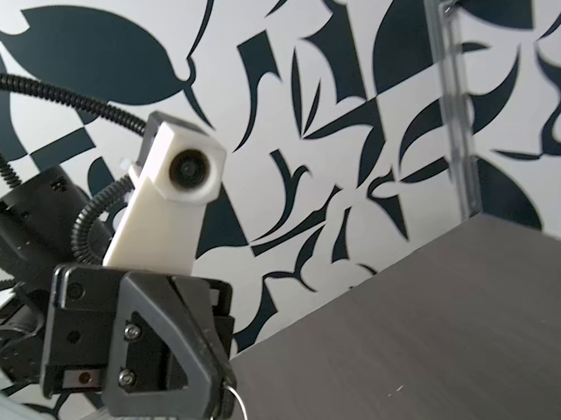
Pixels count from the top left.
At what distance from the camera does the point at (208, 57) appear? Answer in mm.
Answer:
The depth is 636 mm.
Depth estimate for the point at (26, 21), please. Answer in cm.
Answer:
Looks like 54.0 cm.
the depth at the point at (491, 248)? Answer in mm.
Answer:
Roughly 715 mm from the viewpoint.
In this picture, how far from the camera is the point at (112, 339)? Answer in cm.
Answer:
The depth is 17.2 cm.
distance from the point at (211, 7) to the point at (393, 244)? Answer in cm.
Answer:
That's roughly 56.1 cm.
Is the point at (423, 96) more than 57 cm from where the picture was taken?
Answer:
yes
